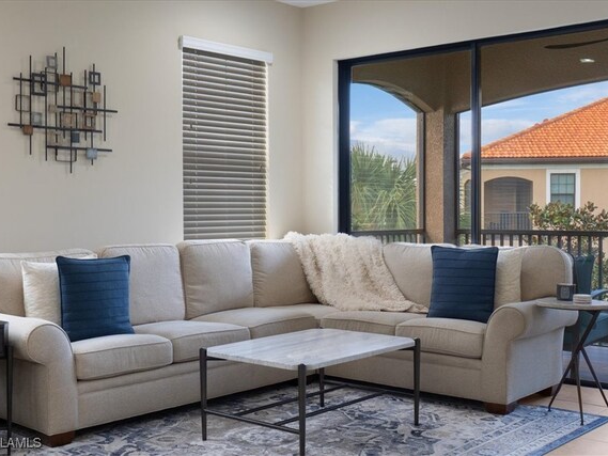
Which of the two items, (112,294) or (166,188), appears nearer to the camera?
(112,294)

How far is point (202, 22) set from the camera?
604 cm

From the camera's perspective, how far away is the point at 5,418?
4.36 metres

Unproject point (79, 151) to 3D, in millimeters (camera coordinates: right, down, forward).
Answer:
(-1461, -501, 5234)

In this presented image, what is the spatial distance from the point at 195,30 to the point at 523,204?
2730 millimetres

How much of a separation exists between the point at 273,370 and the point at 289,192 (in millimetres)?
1950

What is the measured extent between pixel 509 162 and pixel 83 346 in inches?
129

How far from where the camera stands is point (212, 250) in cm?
559

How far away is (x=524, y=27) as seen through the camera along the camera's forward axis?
5.62 meters

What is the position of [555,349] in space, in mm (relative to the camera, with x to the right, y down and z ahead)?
(1620, 786, 5164)

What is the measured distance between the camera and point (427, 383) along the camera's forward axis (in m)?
4.98

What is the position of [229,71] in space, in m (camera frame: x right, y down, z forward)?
(-0.59, -1.23, 6.28)

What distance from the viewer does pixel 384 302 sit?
18.4 feet

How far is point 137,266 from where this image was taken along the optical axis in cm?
510

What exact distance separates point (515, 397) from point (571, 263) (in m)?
1.03

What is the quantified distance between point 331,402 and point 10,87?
9.05 ft

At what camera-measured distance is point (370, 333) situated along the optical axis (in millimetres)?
4821

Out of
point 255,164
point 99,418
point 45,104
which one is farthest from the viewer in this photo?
point 255,164

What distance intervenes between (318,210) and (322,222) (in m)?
0.11

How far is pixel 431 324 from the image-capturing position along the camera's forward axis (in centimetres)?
496

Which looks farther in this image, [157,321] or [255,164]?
[255,164]

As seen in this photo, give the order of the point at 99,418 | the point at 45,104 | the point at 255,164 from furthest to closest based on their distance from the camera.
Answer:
the point at 255,164 → the point at 45,104 → the point at 99,418
